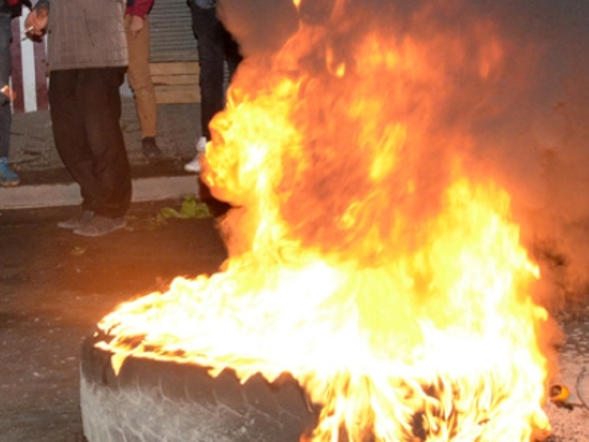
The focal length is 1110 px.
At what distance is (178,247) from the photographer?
7.76 m

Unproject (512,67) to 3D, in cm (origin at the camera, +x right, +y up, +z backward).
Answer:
(79, 56, -408)

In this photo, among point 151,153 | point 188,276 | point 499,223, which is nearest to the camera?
point 499,223

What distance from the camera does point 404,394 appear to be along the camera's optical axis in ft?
11.5

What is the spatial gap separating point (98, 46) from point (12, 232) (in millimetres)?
1563

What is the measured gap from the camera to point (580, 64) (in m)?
4.37

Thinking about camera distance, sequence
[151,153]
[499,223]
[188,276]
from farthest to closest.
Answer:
[151,153] > [188,276] > [499,223]

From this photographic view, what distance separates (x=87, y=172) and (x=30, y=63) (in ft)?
14.9

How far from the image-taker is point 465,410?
3652 mm

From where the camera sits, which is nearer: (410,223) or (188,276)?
(410,223)

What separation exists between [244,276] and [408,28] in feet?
3.64

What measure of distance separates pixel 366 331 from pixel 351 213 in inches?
16.6

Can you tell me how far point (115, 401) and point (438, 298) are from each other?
3.94ft

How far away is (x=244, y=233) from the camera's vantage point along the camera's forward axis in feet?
15.4

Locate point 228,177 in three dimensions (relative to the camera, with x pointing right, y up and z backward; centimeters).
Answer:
(-27, 18, -460)

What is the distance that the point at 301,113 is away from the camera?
4.14 m

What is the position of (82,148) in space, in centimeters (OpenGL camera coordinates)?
(-156, 54, -818)

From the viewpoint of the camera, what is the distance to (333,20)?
13.3ft

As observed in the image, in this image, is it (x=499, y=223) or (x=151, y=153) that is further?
(x=151, y=153)

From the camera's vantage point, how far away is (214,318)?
4072 millimetres

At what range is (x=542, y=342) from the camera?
16.1 ft

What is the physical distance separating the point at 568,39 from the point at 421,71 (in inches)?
26.3

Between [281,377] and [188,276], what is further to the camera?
[188,276]
